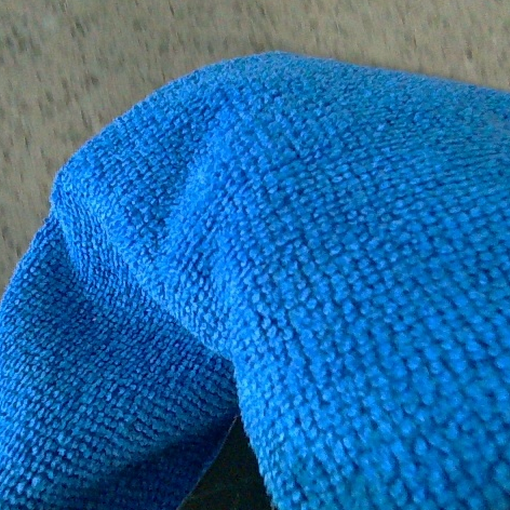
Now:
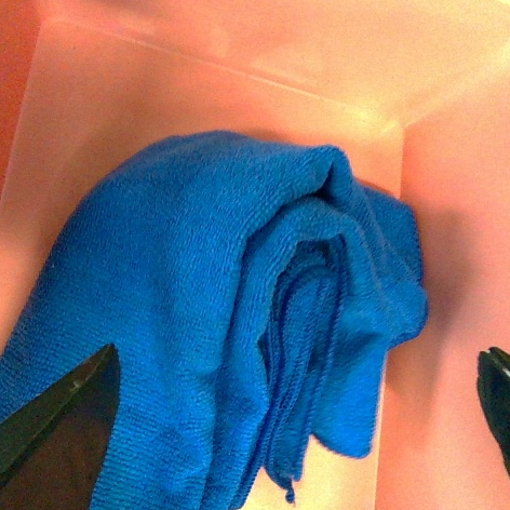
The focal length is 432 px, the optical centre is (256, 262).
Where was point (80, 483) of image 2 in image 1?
on the gripper
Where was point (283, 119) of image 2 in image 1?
out of view
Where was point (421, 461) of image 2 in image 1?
out of view
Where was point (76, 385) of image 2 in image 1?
on the gripper
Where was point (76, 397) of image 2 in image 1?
on the gripper
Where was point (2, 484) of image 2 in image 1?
on the gripper
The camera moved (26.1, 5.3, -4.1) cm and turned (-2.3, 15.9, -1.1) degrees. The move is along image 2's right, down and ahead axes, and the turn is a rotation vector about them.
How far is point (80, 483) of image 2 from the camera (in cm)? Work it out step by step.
Same point in image 1: it moves with the camera, so can't triangulate
Depth by eye ≈ 8.4 cm
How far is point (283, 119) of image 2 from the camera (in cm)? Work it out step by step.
Same point in image 1: out of view, so can't triangulate
Depth by eye ≈ 25.2 cm
